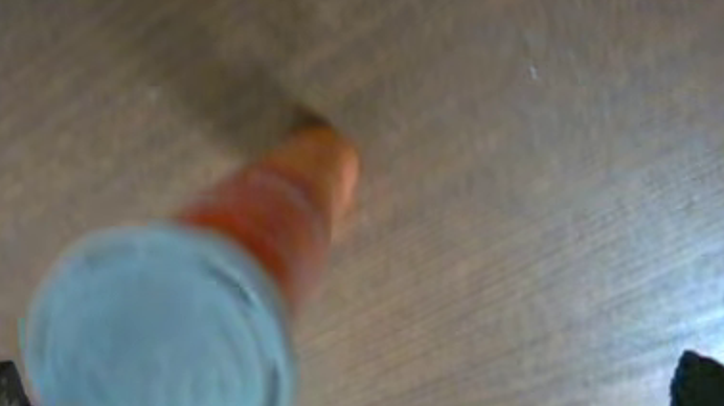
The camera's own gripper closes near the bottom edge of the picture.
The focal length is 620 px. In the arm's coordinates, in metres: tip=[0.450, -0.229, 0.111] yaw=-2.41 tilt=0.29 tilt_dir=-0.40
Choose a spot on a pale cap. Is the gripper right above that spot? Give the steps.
Pale cap: pixel (167, 353)
Going straight down, the gripper lands at: (371, 217)
Offset right in the image ≈ -0.016 m
Offset up in the image ≈ 0.016 m (measured in the arm's xy plane; from this camera angle, the point appears below the landing spot)
Image right, in the arm's axes = (cos(yaw), sin(yaw)) = (cos(-2.41), sin(-2.41)) = (-0.744, -0.668)
Image up, in the arm's axes = (-sin(yaw), cos(yaw)) = (0.668, -0.744)
Move = offset right · image right + offset up · image up = -0.016 · (-0.744, -0.668) + 0.016 · (0.668, -0.744) = (0.023, -0.001) m
New position = tip + move = (0.450, -0.229) + (0.023, -0.001) = (0.473, -0.230) m
Distance to move = √(0.023² + (-0.001)²) = 0.023 m
Lined up (within 0.02 m)? 0.023 ≥ 0.02, so no
